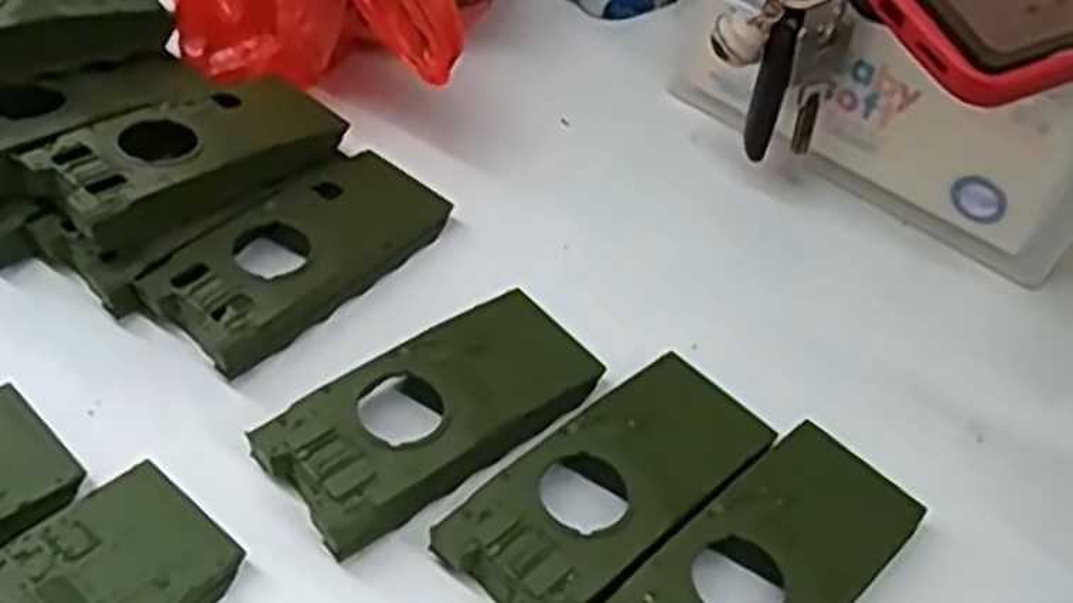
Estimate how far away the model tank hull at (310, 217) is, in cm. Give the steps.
Endpoints: (182, 329), (422, 183)
True span ≈ 9.8 cm
Apparent span = √((422 − 182)² + (329 − 183)²) = 281 px
Focal length ≈ 1070 px
Distance = focal length × true span / apparent span = 1070 × 9.8 / 281 = 37.3 cm
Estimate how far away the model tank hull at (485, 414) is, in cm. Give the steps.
Endpoints: (301, 498), (563, 328)
True span ≈ 9.7 cm
Apparent span = √((563 − 301)² + (498 − 328)²) = 312 px
Distance = focal length × true span / apparent span = 1070 × 9.7 / 312 = 33.3 cm
